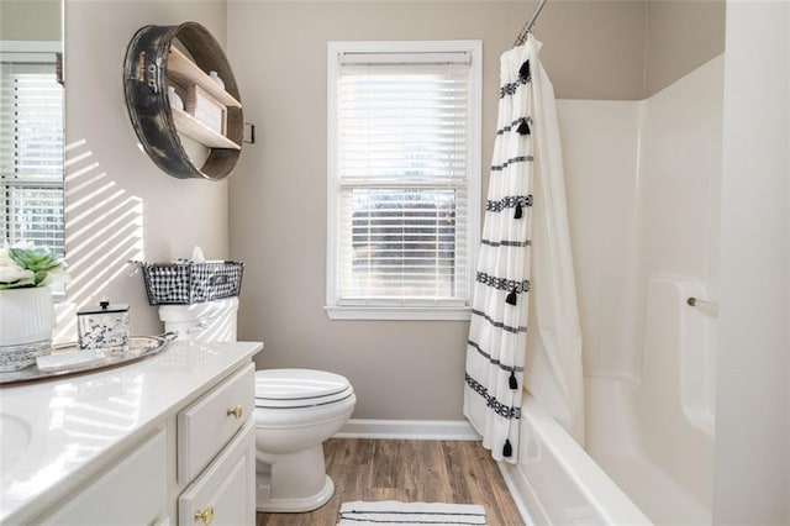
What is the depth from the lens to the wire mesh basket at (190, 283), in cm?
145.9
